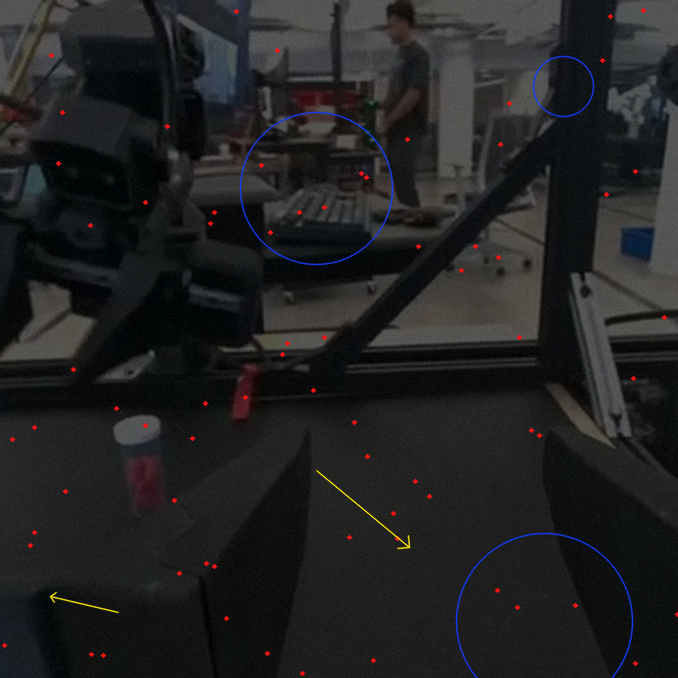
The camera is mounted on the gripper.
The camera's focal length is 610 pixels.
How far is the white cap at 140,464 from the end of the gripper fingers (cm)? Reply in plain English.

approx 31.3 cm

